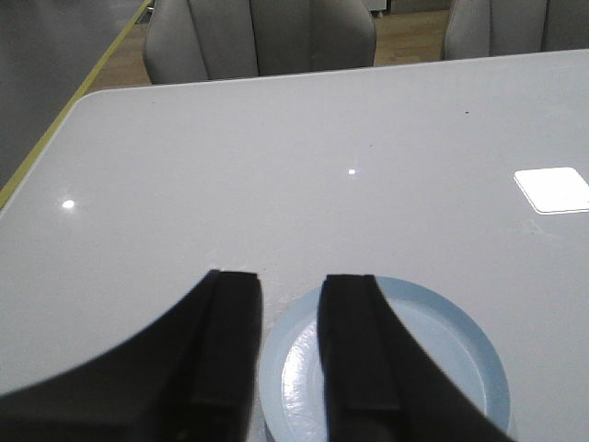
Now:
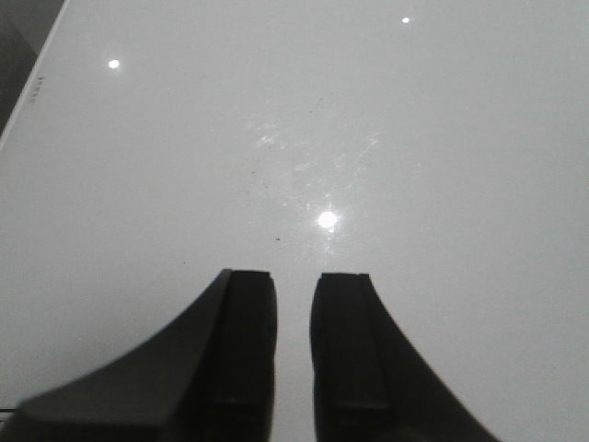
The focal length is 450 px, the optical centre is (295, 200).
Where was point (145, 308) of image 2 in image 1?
out of view
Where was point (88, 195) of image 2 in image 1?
[26, 369]
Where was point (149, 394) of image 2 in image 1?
on the gripper
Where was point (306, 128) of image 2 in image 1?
hidden
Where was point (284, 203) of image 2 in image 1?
hidden
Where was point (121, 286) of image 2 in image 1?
out of view
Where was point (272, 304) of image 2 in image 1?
on the gripper
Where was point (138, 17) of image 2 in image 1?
[100, 188]
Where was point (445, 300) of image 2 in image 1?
out of view
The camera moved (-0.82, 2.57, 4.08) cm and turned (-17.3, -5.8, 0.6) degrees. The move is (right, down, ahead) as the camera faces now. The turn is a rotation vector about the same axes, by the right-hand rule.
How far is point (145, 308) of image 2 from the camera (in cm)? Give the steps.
In image 1: out of view, so can't triangulate
Depth ≈ 32.7 cm
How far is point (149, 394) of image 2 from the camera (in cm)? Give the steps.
In image 1: it moves with the camera, so can't triangulate
Depth ≈ 6.5 cm
